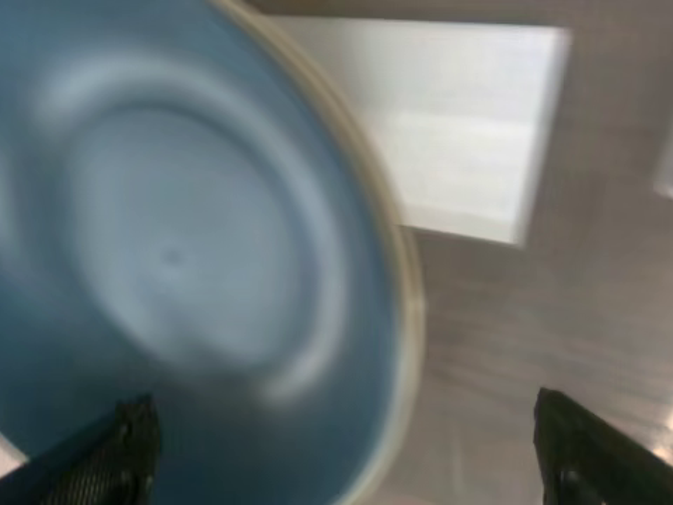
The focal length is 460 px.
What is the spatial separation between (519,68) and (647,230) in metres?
0.070

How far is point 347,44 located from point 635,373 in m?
0.163

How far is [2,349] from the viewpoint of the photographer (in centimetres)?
20.2

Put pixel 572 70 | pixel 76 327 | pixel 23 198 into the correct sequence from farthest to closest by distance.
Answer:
pixel 76 327 > pixel 23 198 > pixel 572 70

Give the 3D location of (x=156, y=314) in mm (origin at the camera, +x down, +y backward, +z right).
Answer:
(28, -204, -81)

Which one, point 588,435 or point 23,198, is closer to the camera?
point 588,435

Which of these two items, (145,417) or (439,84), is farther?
(439,84)

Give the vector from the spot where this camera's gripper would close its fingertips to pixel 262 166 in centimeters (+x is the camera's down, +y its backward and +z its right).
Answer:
(-6.4, -6.1, -2.5)

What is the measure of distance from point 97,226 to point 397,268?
0.426ft

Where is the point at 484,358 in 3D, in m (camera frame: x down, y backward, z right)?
(0.043, -0.186, 0.060)

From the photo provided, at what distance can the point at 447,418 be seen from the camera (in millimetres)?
200

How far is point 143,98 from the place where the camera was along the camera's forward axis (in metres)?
0.159

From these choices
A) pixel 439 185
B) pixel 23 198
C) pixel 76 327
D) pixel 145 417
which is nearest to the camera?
pixel 145 417

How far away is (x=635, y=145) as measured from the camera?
14.6 cm

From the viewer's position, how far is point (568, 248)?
0.163 m

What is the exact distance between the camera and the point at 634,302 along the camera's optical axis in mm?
162

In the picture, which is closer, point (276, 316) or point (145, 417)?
point (145, 417)

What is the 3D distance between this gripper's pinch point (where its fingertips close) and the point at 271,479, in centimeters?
9.6

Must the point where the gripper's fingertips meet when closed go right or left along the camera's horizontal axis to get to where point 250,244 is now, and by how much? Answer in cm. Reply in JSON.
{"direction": "left", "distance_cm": 3.2}

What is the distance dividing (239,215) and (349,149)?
0.162 ft

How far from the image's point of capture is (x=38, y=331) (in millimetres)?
208

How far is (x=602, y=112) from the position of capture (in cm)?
14.7

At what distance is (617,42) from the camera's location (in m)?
0.140

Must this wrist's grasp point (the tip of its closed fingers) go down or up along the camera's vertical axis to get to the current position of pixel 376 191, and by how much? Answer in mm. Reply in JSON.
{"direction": "up", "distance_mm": 58}

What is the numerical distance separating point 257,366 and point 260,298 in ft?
0.101

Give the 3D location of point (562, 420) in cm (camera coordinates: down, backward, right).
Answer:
(2.8, -7.6, 3.8)

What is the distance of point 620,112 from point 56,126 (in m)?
0.202
